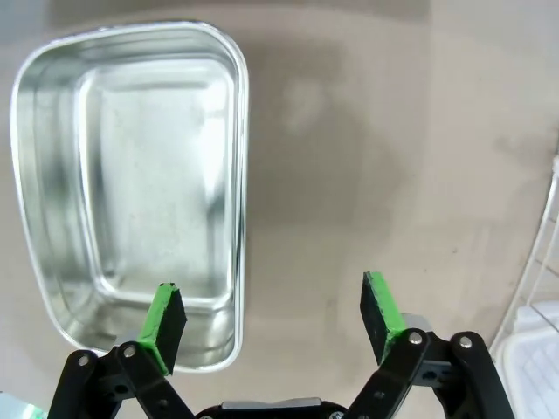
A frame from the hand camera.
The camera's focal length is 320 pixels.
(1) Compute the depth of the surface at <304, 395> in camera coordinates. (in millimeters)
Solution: 263 mm
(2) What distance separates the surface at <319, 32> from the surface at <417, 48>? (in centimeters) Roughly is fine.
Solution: 6 cm
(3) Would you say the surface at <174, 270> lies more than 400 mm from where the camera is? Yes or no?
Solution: no
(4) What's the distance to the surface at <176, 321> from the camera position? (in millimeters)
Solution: 122 mm
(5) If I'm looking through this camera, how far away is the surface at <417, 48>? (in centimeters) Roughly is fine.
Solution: 16 cm
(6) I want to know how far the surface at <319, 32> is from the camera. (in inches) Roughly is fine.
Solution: 6 in
